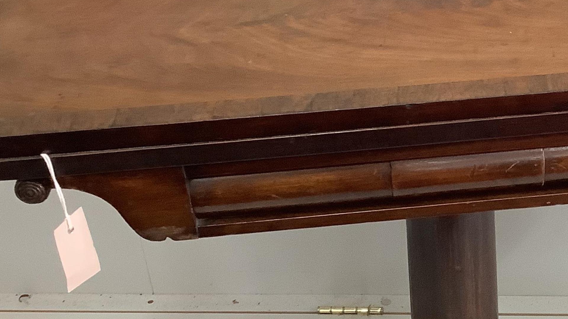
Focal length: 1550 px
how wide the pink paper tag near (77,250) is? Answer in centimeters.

Approximately 3.2 centimeters.

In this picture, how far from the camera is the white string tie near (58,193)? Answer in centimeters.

Somewhere near 127.0 centimeters.

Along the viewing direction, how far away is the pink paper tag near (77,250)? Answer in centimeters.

Roughly 132.0 centimeters from the viewpoint.

